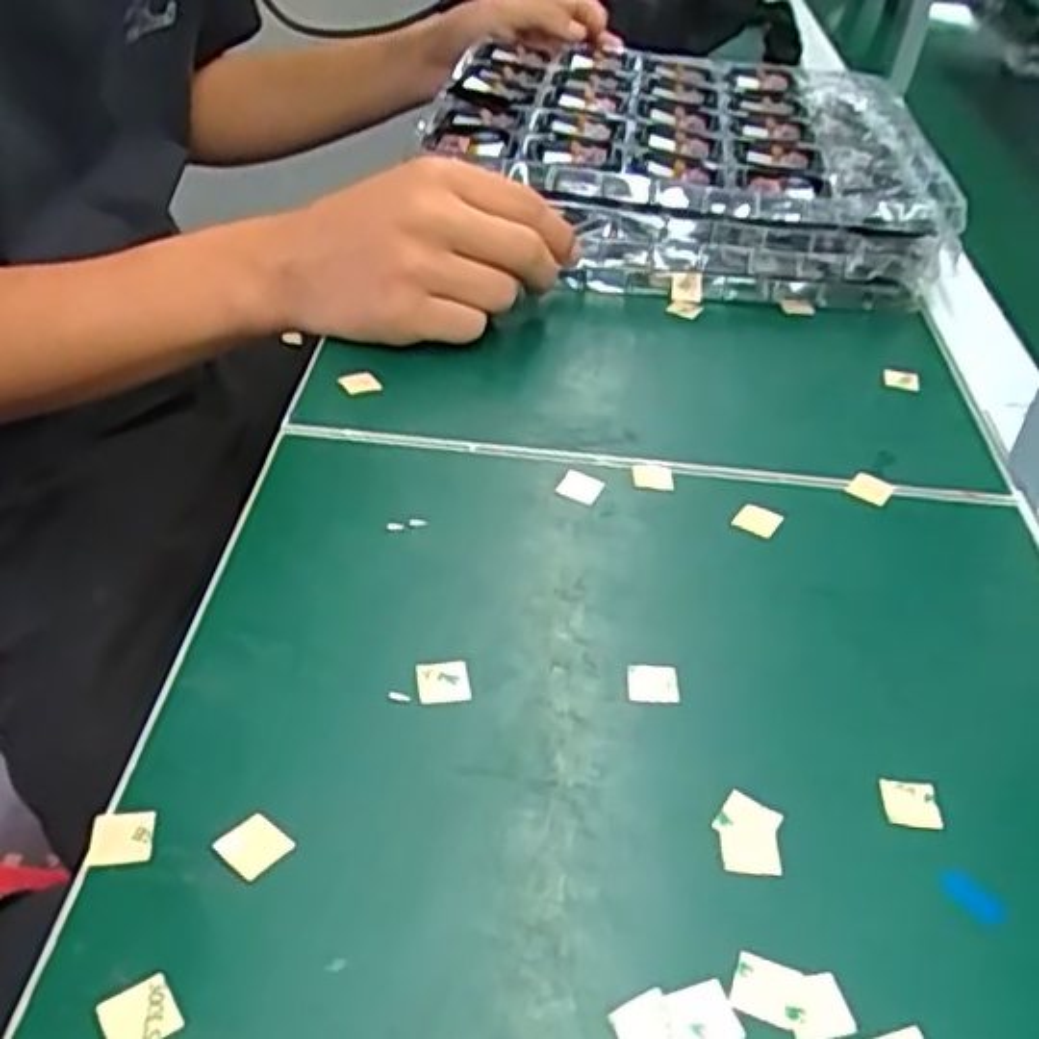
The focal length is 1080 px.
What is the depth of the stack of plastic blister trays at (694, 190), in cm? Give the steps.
Edges: (421, 145), (956, 183)
Actual size ≈ 31.8 cm
Apparent size = √((956 - 421)² + (183 - 145)²) = 536 px
Depth = focal length × actual size / apparent size = 1080 × 31.8 / 536 = 64.1 cm
